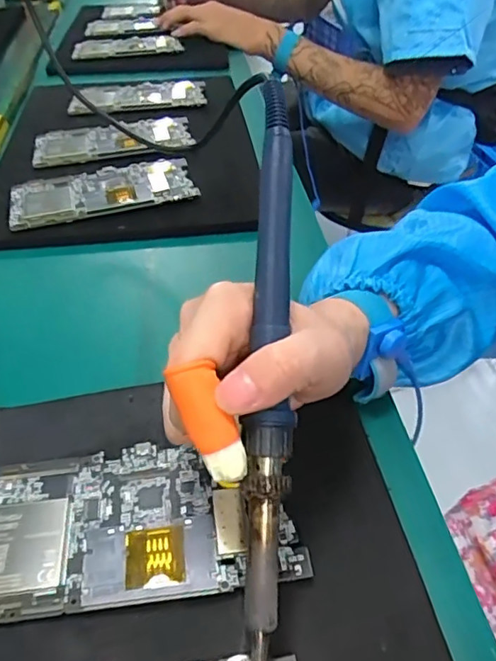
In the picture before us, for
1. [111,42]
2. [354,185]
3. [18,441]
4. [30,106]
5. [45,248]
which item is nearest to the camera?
[18,441]

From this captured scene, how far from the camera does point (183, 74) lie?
27.66 inches

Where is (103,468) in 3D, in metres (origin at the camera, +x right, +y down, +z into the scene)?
(-0.072, 0.068, 0.270)

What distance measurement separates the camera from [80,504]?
0.257 m

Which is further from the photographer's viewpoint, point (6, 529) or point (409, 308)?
point (409, 308)

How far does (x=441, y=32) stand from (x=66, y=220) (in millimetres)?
515

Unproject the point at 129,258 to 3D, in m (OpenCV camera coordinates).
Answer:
(-0.094, -0.057, 0.424)

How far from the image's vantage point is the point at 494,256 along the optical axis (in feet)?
1.106

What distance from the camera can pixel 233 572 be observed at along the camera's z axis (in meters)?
0.236

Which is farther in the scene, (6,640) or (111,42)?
(111,42)

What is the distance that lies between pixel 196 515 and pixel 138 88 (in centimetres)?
56.0

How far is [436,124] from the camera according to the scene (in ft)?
2.816

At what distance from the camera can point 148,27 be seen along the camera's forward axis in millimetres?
821

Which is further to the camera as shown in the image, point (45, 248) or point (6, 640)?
point (45, 248)

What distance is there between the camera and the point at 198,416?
0.655 ft

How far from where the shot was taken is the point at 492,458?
96.7 centimetres

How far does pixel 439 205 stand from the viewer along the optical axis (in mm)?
379

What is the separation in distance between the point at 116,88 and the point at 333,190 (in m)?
0.424

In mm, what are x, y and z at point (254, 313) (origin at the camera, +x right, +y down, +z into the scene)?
(3, -7, 222)

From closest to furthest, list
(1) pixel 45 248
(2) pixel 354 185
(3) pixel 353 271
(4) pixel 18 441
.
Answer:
(4) pixel 18 441 < (3) pixel 353 271 < (1) pixel 45 248 < (2) pixel 354 185

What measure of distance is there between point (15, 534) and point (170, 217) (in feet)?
0.895

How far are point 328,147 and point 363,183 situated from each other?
8.6cm

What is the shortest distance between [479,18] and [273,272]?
619 millimetres
